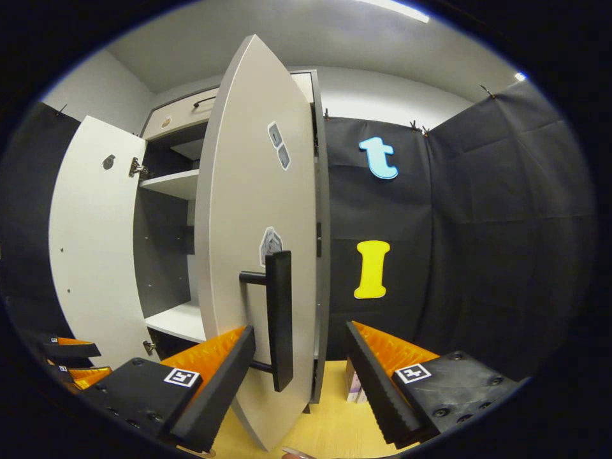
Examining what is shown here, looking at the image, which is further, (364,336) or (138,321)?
(138,321)

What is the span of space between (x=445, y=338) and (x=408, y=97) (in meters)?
1.874

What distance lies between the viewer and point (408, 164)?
0.955m

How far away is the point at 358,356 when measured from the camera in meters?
0.099

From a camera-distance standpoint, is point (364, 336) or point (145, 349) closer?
point (364, 336)

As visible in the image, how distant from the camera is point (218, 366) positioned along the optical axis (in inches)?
3.04

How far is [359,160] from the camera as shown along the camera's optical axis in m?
0.956

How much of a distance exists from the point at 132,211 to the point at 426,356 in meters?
0.636

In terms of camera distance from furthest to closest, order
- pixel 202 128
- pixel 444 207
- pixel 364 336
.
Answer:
pixel 444 207
pixel 202 128
pixel 364 336

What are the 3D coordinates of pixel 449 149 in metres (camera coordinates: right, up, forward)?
(0.747, 0.469, 0.779)

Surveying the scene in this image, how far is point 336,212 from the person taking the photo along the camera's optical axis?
0.935 m

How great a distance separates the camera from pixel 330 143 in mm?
966

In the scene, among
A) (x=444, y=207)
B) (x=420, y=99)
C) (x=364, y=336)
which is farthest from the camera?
(x=420, y=99)

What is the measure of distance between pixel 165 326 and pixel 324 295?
0.450 metres

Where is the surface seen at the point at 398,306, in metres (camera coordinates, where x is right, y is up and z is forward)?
(0.487, -0.452, 0.917)

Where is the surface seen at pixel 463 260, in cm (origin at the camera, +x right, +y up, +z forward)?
(71.8, -15.1, 71.3)

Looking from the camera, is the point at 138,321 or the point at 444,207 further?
the point at 444,207

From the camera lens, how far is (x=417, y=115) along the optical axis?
100.2 centimetres

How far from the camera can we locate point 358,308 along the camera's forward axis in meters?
0.915

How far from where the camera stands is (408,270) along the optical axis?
926 mm

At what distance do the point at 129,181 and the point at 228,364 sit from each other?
1.859ft

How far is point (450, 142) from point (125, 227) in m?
1.376

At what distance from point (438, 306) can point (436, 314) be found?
0.169ft
